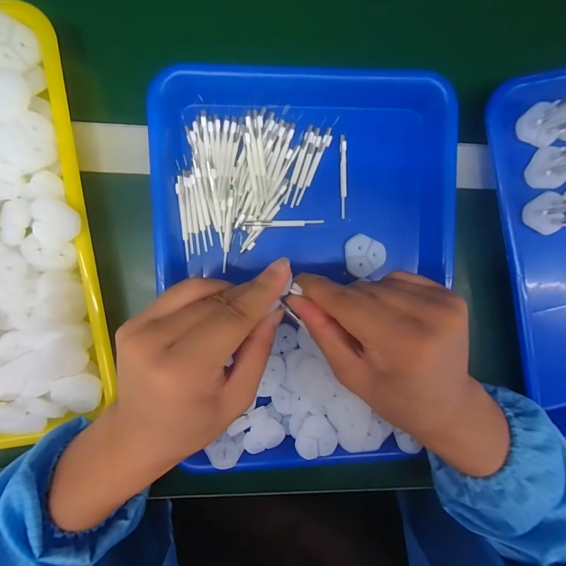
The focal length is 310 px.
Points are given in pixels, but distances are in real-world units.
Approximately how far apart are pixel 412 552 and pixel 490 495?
89 millimetres

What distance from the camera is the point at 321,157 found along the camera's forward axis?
27.3cm

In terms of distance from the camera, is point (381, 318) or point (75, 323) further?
point (75, 323)

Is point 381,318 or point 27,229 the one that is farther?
point 27,229

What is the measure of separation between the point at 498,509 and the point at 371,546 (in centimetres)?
12.0

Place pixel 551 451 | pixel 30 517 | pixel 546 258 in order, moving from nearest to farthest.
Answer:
pixel 30 517 < pixel 551 451 < pixel 546 258

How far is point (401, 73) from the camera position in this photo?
10.26 inches

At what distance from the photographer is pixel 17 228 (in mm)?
237

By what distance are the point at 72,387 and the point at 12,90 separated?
22.6 centimetres

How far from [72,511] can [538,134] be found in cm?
46.9

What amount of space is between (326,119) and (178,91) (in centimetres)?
12.3

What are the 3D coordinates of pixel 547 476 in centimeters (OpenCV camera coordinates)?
(18.0, 13.2, 21.3)

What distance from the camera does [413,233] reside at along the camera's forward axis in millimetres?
291

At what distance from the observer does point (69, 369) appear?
247mm

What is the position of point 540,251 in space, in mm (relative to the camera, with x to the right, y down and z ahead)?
(245, -30, 298)

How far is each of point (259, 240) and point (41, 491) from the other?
0.772 feet

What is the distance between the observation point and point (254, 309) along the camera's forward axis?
0.587 ft

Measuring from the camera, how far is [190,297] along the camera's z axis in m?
0.192

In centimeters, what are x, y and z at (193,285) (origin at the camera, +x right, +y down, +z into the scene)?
(-5.7, 0.2, 19.8)

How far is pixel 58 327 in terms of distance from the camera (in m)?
0.237

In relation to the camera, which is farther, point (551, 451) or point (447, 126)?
point (447, 126)

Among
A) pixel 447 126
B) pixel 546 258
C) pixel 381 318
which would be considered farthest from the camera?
pixel 546 258

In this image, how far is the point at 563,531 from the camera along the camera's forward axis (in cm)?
21.8
